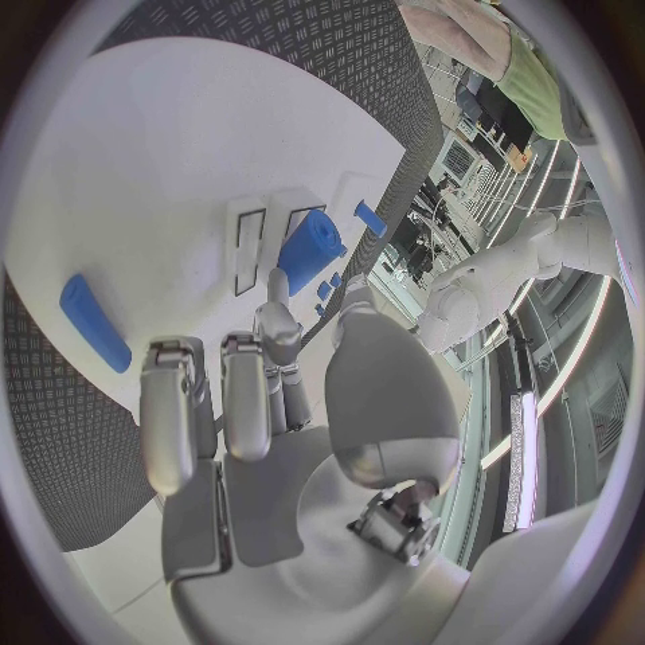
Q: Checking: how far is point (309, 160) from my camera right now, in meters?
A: It's 0.110 m away.
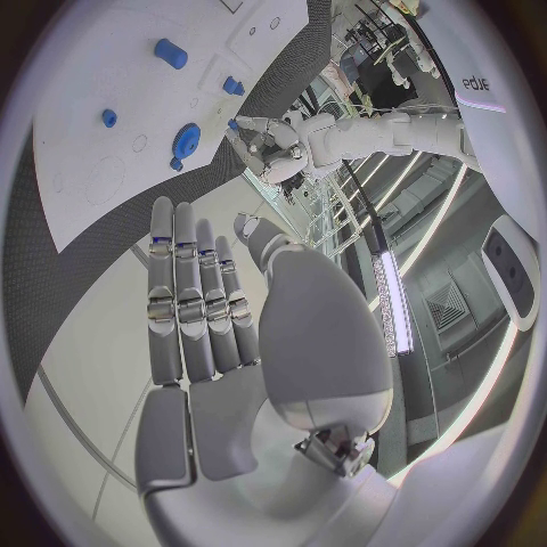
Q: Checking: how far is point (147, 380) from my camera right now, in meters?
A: It's 0.746 m away.
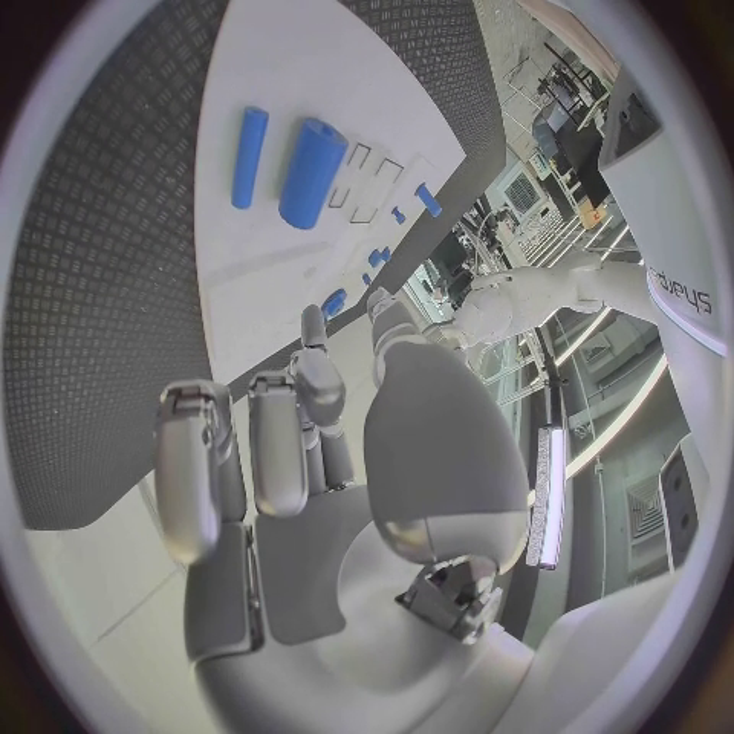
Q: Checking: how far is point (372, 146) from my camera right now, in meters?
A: It's 0.148 m away.
